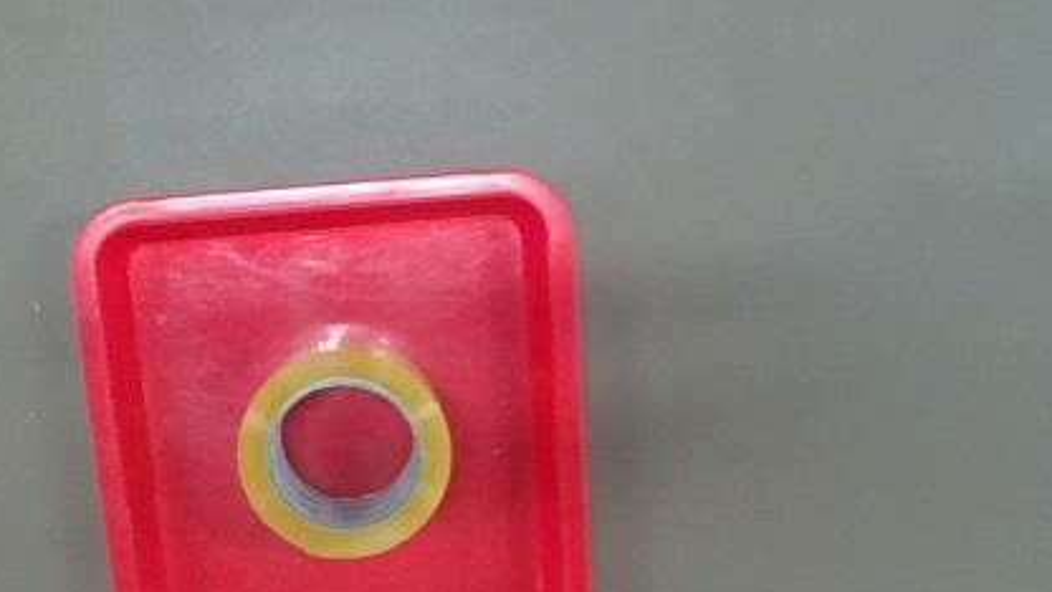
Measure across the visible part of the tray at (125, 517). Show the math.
Actual span ≈ 26.6 cm
Edge pixels: (101, 496), (585, 458)
Span in pixels = √((585 - 101)² + (496 - 458)²) = 485 px
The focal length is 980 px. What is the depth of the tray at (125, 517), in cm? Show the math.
Depth = focal length × actual span / span in pixels = 980 × 26.6 / 485 = 53.7 cm
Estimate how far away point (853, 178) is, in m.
0.541
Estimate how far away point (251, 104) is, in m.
0.530
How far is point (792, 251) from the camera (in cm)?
54.8
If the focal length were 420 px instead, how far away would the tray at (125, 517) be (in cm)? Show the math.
Depth = focal length × actual span / span in pixels = 420 × 26.6 / 485 = 23.0 cm
